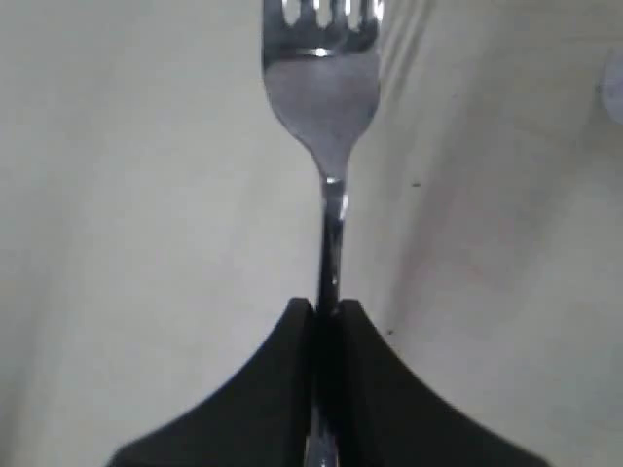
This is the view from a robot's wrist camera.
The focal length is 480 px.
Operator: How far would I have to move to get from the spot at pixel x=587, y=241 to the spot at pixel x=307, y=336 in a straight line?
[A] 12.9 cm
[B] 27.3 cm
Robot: A
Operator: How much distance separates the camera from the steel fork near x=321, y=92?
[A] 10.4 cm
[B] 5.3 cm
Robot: A
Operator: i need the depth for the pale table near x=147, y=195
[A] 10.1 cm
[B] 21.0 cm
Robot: B
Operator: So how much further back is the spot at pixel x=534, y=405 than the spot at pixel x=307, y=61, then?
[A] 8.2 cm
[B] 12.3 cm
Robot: A
